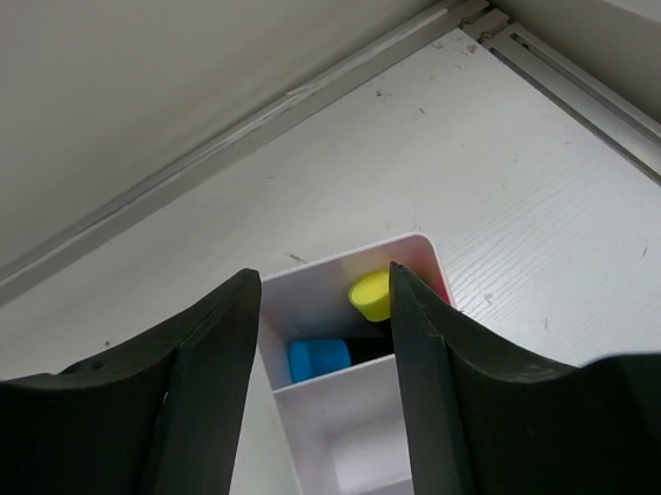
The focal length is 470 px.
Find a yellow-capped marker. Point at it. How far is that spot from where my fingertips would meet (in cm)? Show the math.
Where the fingertips would meet: pixel (324, 276), depth ≈ 14.9 cm
Yellow-capped marker: pixel (370, 292), depth ≈ 23.8 cm
Ahead = object depth − fingertip depth = 23.8 − 14.9 = 8.9 cm
Right of the fingertips ≈ 2.1 cm
Down from the fingertips ≈ 2.0 cm
Total distance = √(ahead² + right² + down²) = √(8.9² + 2.1² + 2.0²) = 9.4 cm
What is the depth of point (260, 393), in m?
0.327
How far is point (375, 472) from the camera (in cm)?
28.5
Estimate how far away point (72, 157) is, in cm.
38.3
